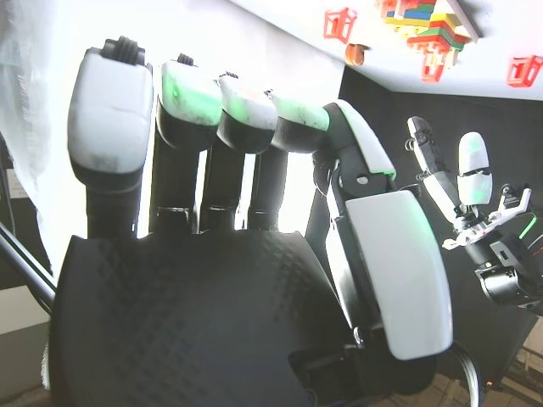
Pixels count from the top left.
depth of the point at (512, 189)
(Unit: m)
0.434 m
Along the viewing direction, how far away is the point at (522, 245) in m?
0.397 m
depth from camera for the point at (504, 291)
(Unit: m)
0.401 m
What depth does the camera see the point at (489, 245) at in m?
0.405 m
Along the viewing direction, how far away is the point at (473, 200) in m?
0.420 m
Distance, the point at (504, 291) to the point at (522, 245) in m?
0.076 m
How far away from the viewer does the point at (464, 221) sit in m?
0.421 m
